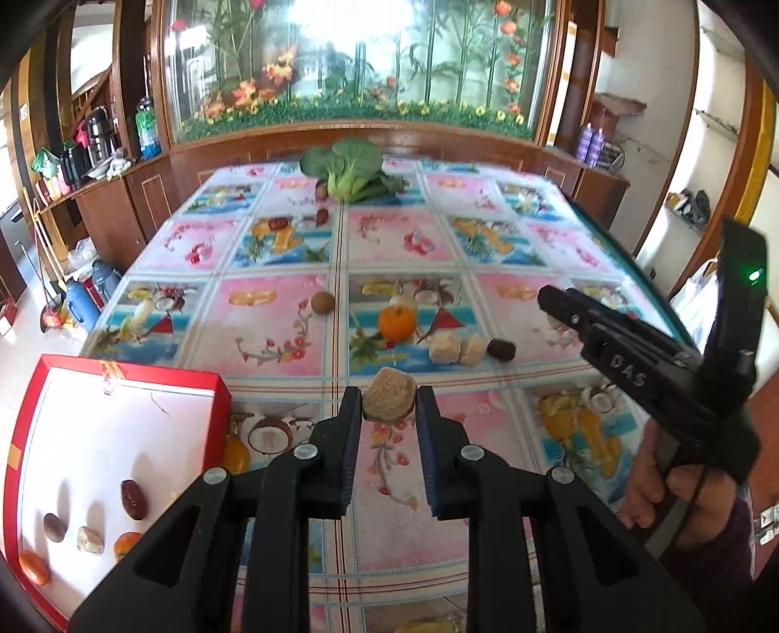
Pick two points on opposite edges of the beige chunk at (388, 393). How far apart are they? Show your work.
Physical span ~ 2.2 cm
Opposite edges: (385, 422), (392, 368)
Span in pixels = sqrt((392 - 385)**2 + (422 - 368)**2) = 54 px
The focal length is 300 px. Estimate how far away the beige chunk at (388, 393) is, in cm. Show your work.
Depth = focal length * physical span / span in pixels = 300 * 2.2 / 54 = 12.2 cm
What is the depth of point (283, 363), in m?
0.24
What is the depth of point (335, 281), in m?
0.31
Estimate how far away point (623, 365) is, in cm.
9.8
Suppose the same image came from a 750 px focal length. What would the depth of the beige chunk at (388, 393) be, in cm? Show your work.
Depth = focal length * physical span / span in pixels = 750 * 2.2 / 54 = 30.6 cm
